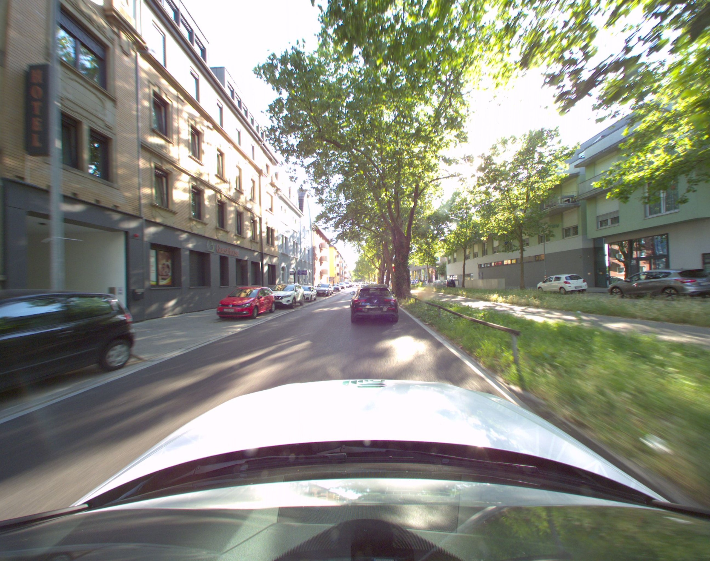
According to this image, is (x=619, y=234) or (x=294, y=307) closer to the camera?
(x=294, y=307)

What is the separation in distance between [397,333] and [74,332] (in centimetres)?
678

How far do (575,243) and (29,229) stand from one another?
35.8 meters

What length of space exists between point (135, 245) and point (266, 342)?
7.96 meters

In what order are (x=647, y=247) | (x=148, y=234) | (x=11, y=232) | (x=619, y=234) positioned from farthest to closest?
(x=647, y=247) > (x=619, y=234) > (x=148, y=234) > (x=11, y=232)

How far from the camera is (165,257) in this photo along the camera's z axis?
13052 mm

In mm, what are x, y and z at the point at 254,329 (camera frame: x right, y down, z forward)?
(-3844, 1817, 9727)

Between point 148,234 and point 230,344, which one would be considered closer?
point 230,344

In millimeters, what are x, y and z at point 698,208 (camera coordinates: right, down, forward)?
(20051, -4097, 15754)

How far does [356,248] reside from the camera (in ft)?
187

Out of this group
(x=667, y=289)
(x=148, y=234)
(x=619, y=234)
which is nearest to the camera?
(x=148, y=234)

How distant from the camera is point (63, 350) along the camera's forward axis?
4.21 meters

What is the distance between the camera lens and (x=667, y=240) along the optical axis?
1811cm

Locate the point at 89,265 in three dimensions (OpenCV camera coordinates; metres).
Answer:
(-10.70, -0.52, 10.53)

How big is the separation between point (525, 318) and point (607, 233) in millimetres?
20556

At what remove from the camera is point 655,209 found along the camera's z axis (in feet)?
59.8

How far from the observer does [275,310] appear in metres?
15.2

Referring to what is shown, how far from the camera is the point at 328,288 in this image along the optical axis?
33.6 metres

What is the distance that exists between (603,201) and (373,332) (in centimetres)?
2551

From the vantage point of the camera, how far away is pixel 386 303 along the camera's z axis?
29.3 ft

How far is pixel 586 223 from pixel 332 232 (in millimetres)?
25128

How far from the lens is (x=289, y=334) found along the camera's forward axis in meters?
8.13

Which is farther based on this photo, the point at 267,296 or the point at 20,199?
the point at 267,296
